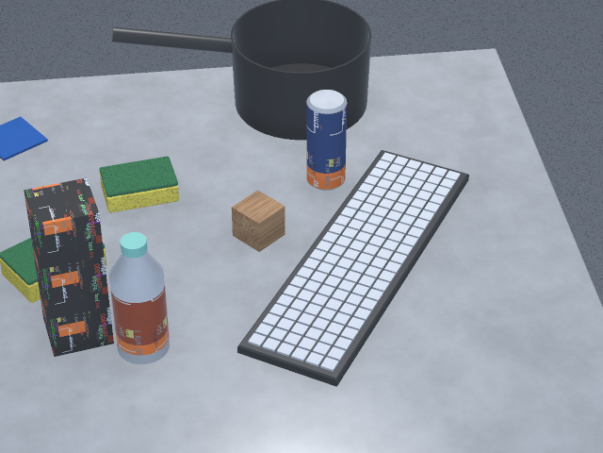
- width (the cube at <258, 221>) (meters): 0.08
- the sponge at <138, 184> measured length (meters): 0.10
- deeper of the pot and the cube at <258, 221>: pot
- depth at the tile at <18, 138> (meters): 2.08
